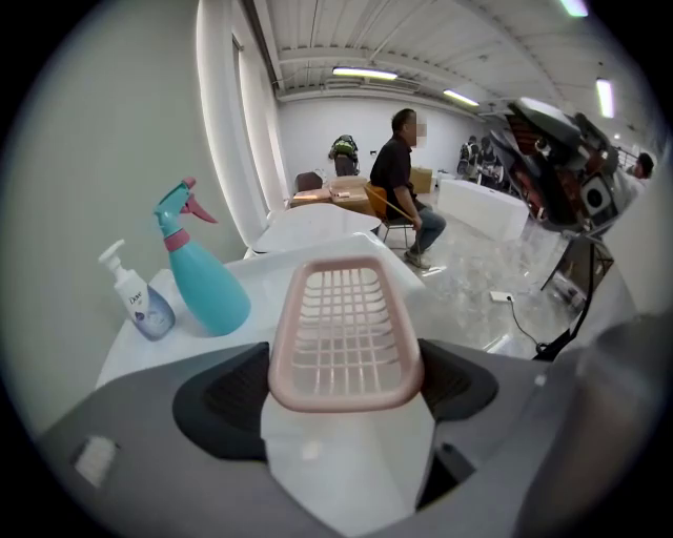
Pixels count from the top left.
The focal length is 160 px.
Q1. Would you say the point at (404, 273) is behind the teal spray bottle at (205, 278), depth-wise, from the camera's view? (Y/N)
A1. Y

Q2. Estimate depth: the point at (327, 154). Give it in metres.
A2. 3.227 metres

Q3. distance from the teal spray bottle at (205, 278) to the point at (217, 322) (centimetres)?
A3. 6.2 centimetres

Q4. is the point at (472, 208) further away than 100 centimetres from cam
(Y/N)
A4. Y

